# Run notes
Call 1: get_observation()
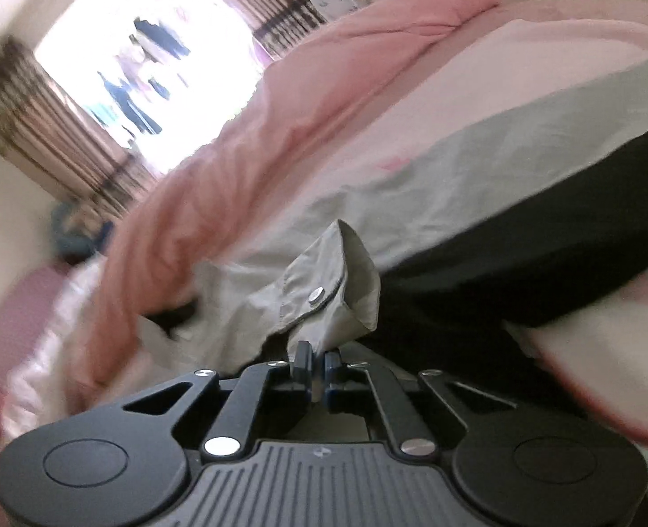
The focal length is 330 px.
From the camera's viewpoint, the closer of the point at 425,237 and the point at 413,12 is the point at 425,237.
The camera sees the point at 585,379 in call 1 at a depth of 10.8cm.
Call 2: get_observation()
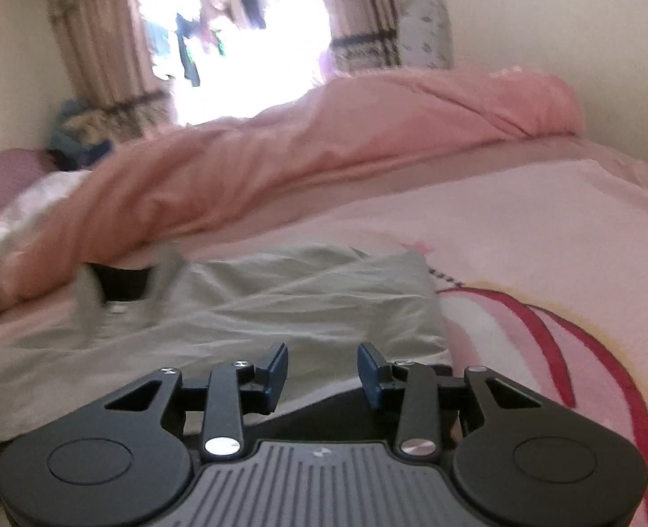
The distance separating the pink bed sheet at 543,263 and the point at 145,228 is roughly 58.5cm.
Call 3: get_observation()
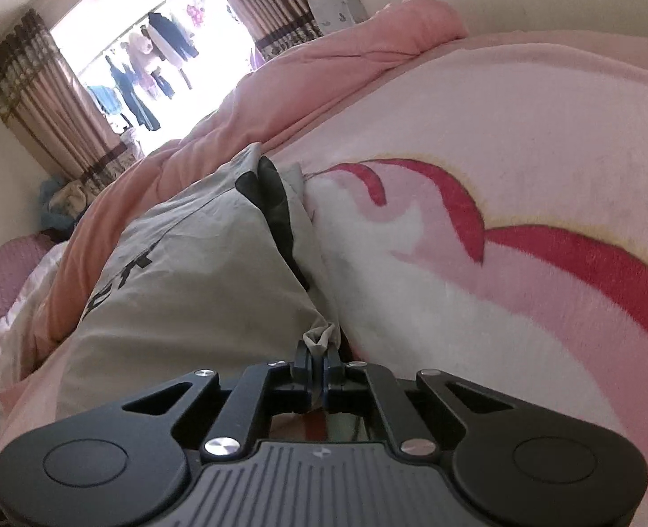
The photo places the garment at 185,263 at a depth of 21.8cm.
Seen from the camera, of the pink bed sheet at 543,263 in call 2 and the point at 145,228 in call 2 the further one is the point at 145,228 in call 2.
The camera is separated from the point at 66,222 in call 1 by 192.1cm.
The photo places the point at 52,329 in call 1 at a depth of 109.1cm.
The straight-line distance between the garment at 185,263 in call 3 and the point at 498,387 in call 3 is 20.2cm.
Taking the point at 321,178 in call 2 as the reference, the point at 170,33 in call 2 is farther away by 175.1cm.
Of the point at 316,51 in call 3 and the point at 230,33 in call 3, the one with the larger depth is the point at 230,33 in call 3.
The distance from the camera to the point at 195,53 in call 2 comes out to 248.9cm.
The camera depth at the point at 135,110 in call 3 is 263.9cm.
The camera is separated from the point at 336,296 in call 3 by 18.7cm.
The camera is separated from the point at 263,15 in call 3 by 181.6cm.
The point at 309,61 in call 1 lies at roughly 59.2cm from the camera.
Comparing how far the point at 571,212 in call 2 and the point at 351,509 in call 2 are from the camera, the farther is the point at 571,212 in call 2.
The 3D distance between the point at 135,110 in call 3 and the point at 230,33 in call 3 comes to 121.8cm.
